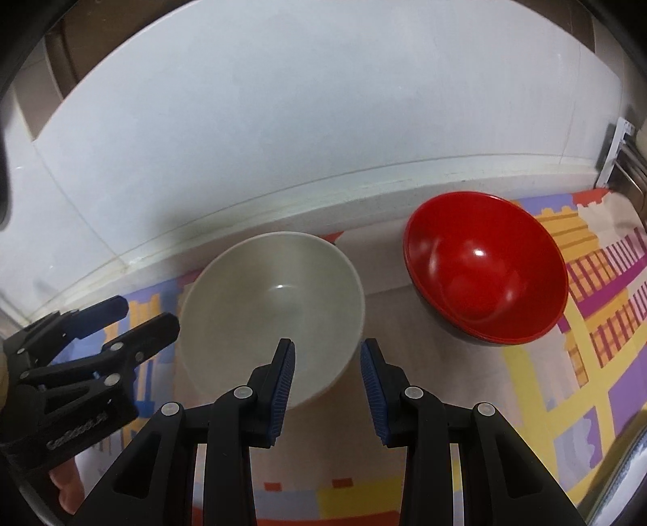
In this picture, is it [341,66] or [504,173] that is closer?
[341,66]

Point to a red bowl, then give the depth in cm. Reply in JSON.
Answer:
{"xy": [485, 266], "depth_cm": 17.4}

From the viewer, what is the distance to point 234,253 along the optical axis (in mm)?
186

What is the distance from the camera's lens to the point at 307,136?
0.17m

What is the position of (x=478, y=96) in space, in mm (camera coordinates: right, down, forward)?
(134, -161, 146)

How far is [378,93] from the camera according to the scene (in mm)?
147

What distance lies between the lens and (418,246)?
0.523 feet

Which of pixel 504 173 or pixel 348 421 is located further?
pixel 504 173

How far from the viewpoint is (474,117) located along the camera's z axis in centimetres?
16.4

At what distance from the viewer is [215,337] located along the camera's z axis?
0.17m

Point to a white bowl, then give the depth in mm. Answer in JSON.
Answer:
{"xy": [275, 307], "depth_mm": 204}

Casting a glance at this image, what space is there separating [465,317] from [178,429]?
18.5cm

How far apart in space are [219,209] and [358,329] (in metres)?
0.17

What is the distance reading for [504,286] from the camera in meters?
0.16

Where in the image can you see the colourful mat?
(586, 323)

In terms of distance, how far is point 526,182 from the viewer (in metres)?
0.21

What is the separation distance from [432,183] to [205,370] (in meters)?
0.24

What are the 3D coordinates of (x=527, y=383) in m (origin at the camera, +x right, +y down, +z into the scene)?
(0.154, 0.081, 0.132)

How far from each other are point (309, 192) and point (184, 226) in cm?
12.8

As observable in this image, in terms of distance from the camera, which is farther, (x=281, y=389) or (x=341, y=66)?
(x=341, y=66)
